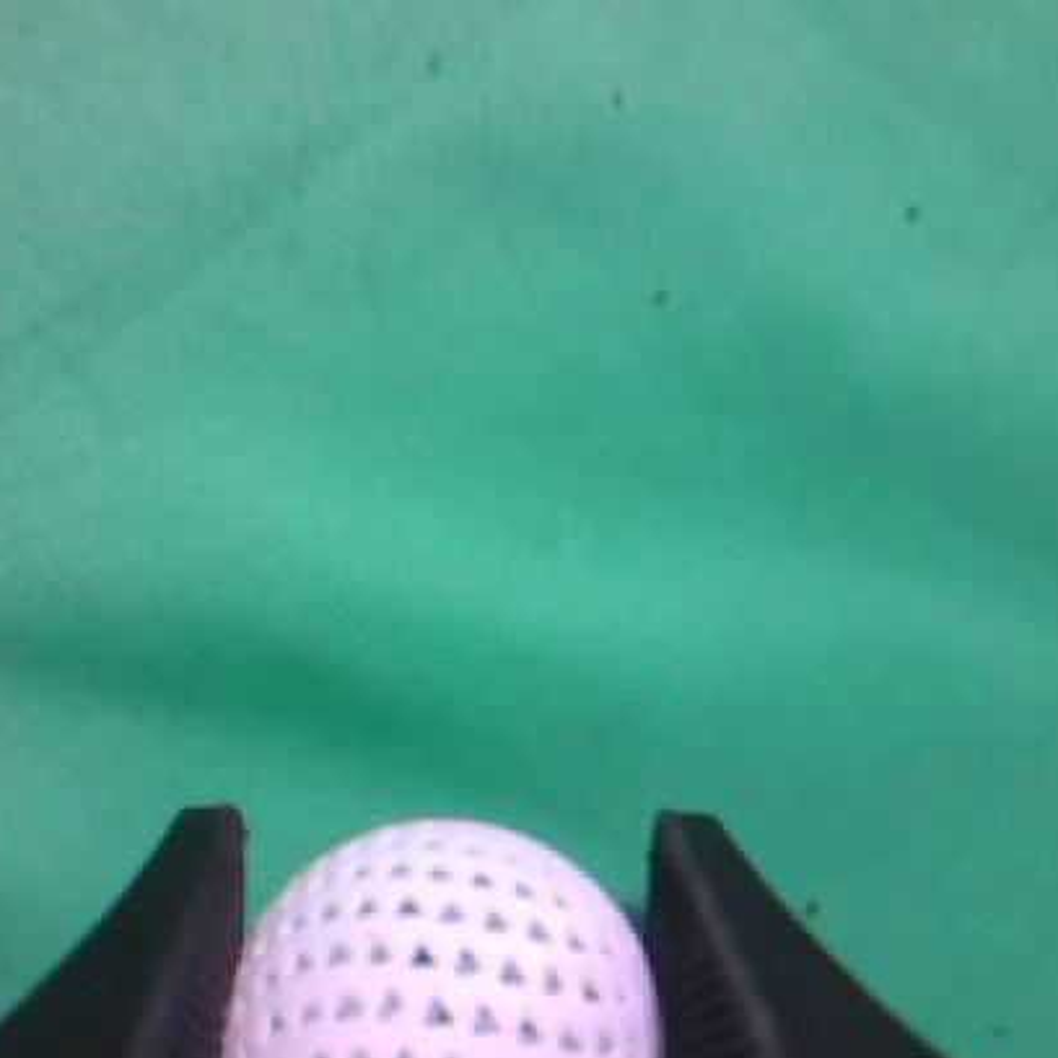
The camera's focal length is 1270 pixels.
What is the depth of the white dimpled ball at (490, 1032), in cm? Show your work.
Physical span ≈ 3.4 cm
Opposite edges: (226, 1032), (657, 1032)
Span in pixels = 657 − 226 = 431 px
Depth = focal length × physical span ÷ span in pixels = 1270 × 3.4 ÷ 431 = 10.0 cm
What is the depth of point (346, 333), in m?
0.140
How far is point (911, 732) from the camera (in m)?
0.141
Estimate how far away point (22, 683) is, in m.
0.145
